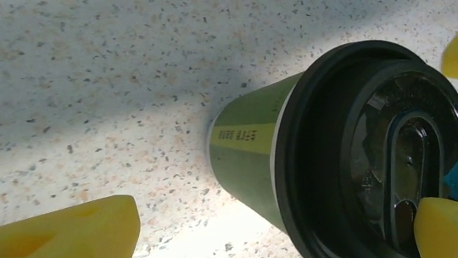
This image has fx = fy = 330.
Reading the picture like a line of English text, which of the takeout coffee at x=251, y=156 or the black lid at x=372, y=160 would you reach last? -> the black lid
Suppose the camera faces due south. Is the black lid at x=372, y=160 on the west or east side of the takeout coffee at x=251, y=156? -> west
